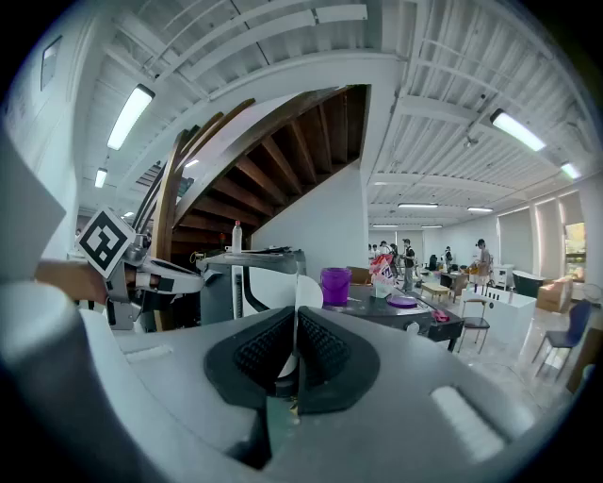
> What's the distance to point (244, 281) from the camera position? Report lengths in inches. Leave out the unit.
30.8
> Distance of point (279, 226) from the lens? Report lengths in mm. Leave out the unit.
2152
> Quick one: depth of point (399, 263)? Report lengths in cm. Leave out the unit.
394.4
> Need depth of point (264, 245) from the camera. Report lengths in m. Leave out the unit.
2.196
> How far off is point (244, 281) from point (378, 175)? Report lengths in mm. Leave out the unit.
2781
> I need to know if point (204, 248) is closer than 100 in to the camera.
Yes.
